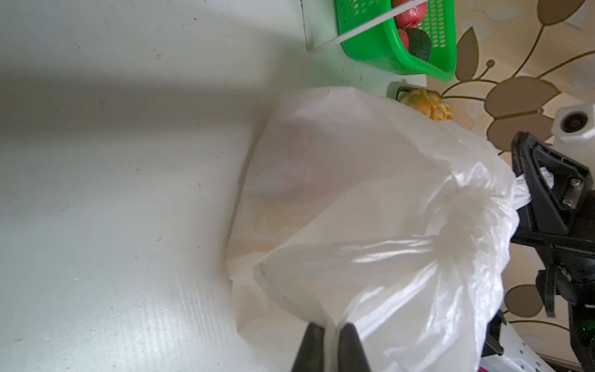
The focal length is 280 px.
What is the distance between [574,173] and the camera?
20.7 centimetres

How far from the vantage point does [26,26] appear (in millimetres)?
183

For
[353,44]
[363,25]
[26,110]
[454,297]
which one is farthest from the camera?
[353,44]

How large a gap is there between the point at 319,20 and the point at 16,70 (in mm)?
295

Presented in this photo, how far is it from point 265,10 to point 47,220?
0.835 ft

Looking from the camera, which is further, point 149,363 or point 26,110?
point 149,363

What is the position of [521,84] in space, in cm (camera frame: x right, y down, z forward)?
(48.4, -20.5, 53.8)

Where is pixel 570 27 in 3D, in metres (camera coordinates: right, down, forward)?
(0.529, -0.286, 0.468)

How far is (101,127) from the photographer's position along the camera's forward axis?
0.20 metres

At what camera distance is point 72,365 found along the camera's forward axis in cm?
19.2

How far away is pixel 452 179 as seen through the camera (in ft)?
0.45

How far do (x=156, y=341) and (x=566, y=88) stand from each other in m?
0.75

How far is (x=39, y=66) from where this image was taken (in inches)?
7.34

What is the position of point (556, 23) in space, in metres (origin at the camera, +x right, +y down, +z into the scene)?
(0.513, -0.302, 0.482)

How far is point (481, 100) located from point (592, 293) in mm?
496

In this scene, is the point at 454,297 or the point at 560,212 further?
the point at 560,212

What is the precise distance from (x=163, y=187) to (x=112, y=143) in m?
0.04

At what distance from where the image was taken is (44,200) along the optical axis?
0.611ft

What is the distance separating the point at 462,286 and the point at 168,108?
0.23 meters

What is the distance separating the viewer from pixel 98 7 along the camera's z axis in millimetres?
206

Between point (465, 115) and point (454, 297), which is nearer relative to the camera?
point (454, 297)

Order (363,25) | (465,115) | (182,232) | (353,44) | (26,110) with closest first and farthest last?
1. (26,110)
2. (182,232)
3. (363,25)
4. (353,44)
5. (465,115)

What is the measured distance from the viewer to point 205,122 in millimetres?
254
